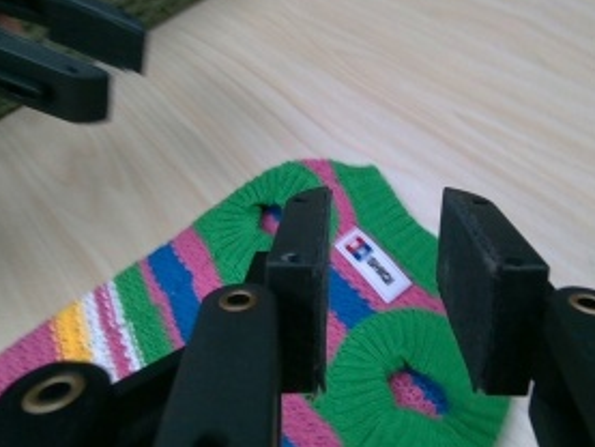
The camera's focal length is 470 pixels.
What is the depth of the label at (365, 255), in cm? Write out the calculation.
True size ≈ 3.5 cm
Edges: (347, 235), (399, 292)
Apparent size = √((399 − 347)² + (292 − 235)²) = 77 px
Distance from the camera = focal length × true size ÷ apparent size = 470 × 3.5 ÷ 77 = 21.4 cm
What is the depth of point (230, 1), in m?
0.373
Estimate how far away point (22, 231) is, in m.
0.266
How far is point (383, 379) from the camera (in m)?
0.176
